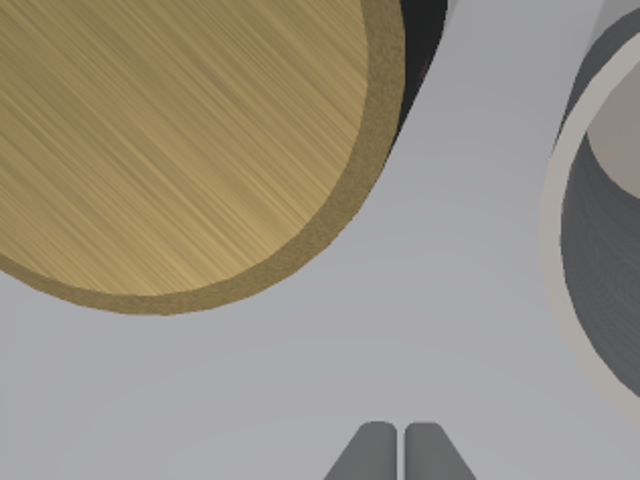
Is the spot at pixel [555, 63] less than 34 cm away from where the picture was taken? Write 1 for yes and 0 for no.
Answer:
1
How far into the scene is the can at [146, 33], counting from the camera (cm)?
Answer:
about 13.4 cm
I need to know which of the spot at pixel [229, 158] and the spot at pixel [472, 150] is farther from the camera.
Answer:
the spot at pixel [472, 150]
